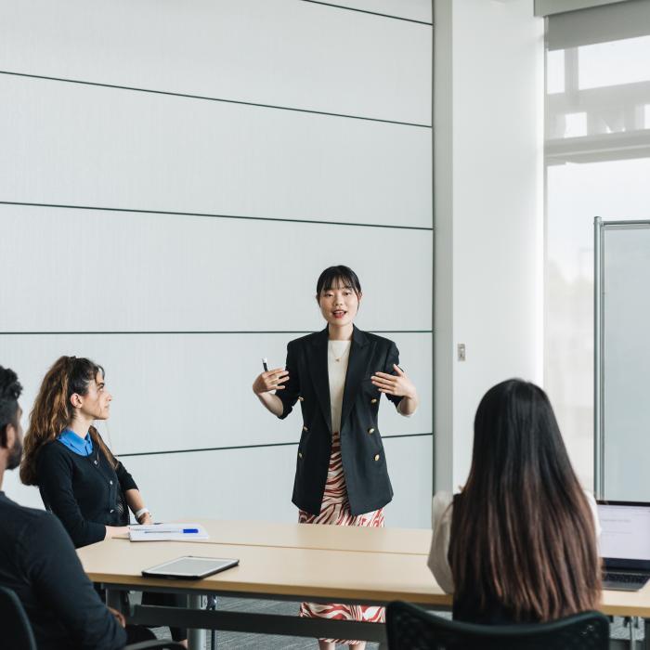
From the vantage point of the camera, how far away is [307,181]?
5336 mm

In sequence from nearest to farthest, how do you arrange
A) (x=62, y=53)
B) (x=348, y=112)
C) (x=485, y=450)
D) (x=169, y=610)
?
1. (x=485, y=450)
2. (x=169, y=610)
3. (x=62, y=53)
4. (x=348, y=112)

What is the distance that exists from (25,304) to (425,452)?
2.47m

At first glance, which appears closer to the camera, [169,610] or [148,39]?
[169,610]

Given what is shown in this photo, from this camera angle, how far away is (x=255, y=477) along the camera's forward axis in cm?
516

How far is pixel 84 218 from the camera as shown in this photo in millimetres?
4680

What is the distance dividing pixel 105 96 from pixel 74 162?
371 millimetres

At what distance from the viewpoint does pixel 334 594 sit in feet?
8.13

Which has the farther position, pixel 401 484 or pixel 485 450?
pixel 401 484

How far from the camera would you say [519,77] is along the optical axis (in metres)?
5.82

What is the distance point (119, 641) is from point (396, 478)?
3.57m

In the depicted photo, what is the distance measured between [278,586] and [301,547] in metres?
0.47

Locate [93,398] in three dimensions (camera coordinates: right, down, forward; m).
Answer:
(-0.79, 0.25, 3.29)

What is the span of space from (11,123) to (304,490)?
2.30 meters

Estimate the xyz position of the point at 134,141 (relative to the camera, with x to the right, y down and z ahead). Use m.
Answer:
(-0.96, -0.92, 4.82)

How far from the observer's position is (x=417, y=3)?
5.66 m

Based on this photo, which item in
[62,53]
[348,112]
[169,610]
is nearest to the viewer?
[169,610]

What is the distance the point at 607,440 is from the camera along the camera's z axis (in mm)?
4793

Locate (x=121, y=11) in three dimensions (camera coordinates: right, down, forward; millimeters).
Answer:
(-1015, -1560, 4773)

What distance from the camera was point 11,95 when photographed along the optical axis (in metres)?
4.48

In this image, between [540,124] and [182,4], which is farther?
[540,124]

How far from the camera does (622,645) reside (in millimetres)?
2541

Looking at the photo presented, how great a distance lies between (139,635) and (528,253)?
12.5ft
